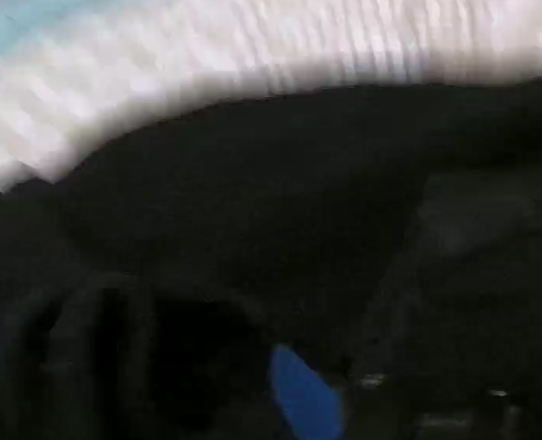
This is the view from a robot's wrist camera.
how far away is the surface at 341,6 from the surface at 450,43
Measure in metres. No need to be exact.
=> 0.06 metres.
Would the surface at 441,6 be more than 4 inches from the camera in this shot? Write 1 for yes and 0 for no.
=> 1
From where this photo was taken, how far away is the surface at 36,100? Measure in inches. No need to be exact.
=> 13 inches.
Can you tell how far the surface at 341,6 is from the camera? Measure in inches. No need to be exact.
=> 10 inches.
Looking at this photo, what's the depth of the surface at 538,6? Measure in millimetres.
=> 190 millimetres.
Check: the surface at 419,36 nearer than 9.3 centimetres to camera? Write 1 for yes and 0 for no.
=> 0
